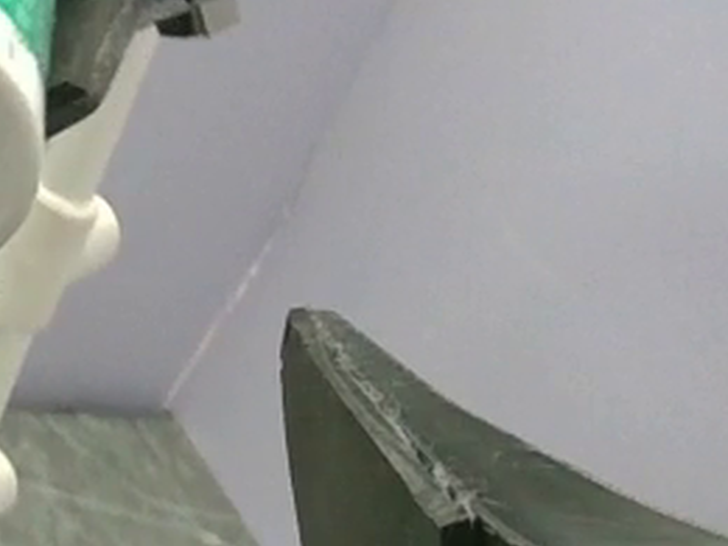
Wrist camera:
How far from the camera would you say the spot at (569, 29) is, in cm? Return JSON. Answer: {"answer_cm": 83.4}
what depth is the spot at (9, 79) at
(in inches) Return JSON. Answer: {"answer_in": 4.4}
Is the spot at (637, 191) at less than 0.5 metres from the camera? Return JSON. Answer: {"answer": false}
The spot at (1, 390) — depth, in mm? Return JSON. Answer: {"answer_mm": 527}
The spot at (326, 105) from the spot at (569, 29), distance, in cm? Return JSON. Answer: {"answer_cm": 21.1}
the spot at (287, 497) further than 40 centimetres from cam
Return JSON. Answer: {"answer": true}
